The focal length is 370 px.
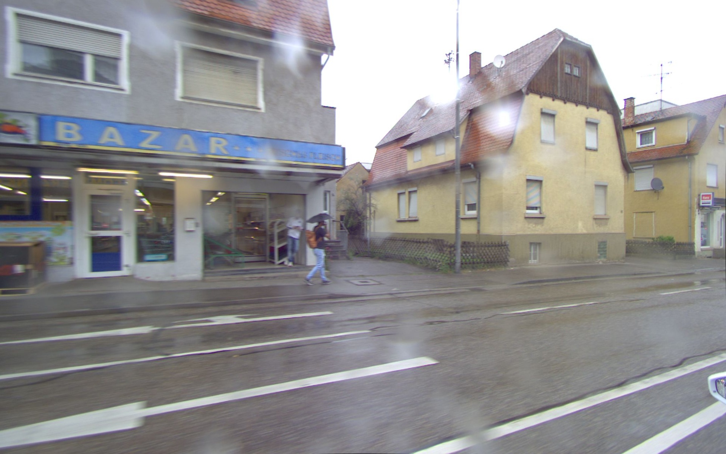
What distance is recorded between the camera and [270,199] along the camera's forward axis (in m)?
16.3

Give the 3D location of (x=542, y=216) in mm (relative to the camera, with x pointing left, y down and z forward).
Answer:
(-7910, -585, 16719)

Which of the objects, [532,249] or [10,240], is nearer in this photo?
[10,240]

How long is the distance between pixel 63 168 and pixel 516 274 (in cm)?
1341

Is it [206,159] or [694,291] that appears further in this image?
[694,291]

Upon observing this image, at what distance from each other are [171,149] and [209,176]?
1667 mm

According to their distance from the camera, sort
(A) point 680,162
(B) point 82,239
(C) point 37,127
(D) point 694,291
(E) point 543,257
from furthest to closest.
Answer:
(A) point 680,162
(E) point 543,257
(D) point 694,291
(B) point 82,239
(C) point 37,127

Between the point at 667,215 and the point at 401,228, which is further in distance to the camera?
the point at 667,215

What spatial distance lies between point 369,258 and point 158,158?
912 centimetres

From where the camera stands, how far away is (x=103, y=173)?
30.0 ft

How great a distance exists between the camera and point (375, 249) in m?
18.0

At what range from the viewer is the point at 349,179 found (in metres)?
27.1

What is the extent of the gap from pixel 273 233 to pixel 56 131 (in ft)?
24.5

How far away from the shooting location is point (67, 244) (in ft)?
28.9

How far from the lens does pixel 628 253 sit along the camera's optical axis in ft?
76.3

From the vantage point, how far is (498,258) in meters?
15.0

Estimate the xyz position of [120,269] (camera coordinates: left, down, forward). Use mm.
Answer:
(6115, 953, 9264)

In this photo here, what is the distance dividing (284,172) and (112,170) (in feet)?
13.6

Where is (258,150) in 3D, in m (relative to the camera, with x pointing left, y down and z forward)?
(2.71, -1.93, 9.38)

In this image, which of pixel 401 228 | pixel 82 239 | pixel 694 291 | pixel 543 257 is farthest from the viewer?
pixel 401 228

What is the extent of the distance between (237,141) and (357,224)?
13686 millimetres

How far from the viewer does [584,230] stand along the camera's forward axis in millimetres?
18090

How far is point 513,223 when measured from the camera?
52.2 feet
